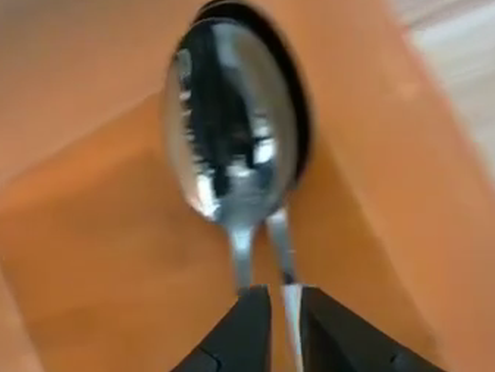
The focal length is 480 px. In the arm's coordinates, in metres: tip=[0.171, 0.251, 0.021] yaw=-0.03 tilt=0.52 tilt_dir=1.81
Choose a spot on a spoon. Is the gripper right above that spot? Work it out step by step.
Spoon: at (235, 122)
Where the gripper would land: (292, 304)
Offset right in the image ≈ -0.011 m
Offset up in the image ≈ 0.043 m
Image right, in the arm's axes = (cos(yaw), sin(yaw)) = (cos(-0.03), sin(-0.03)) = (1.000, -0.030)
Image up, in the arm's axes = (-sin(yaw), cos(yaw)) = (0.030, 1.000)
Move = offset right × image right + offset up × image up = -0.011 × (1.000, -0.030) + 0.043 × (0.030, 1.000) = (-0.010, 0.043) m
New position = tip + move = (0.171, 0.251) + (-0.010, 0.043) = (0.161, 0.294) m
Length of the move = √((-0.010)² + 0.043²) = 0.044 m
Lined up (within 0.02 m)? 0.044 ≥ 0.02, so no
